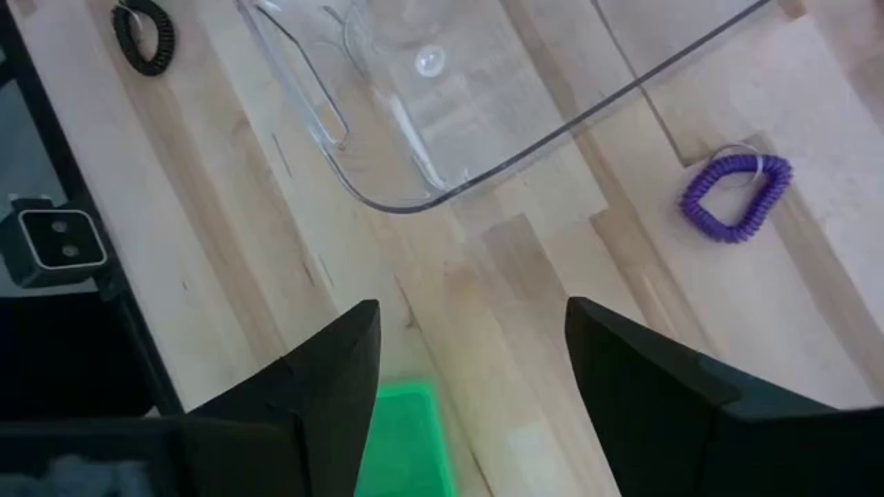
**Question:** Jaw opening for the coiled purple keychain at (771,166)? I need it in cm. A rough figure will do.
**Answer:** ~4 centimeters

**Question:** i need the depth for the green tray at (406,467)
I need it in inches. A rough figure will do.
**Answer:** ~11 inches

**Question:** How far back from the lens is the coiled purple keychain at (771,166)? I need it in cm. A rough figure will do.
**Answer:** ~23 centimeters

